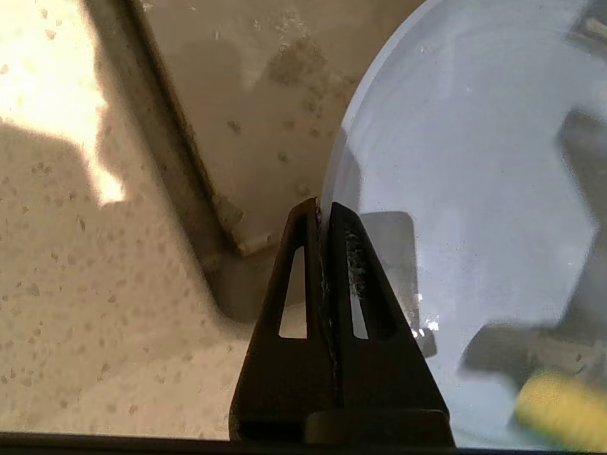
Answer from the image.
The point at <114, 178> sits 6 inches from the camera.
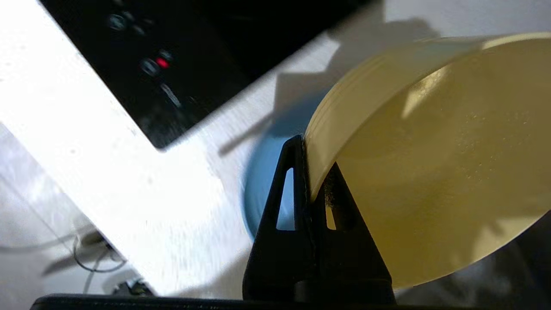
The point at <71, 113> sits 11 inches from the camera.
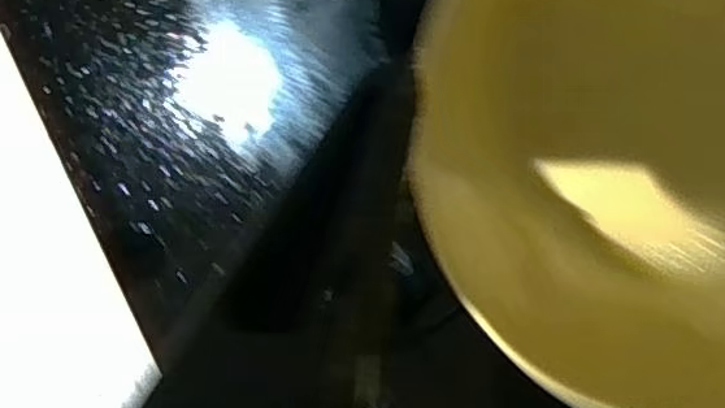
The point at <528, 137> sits 7 inches from the camera.
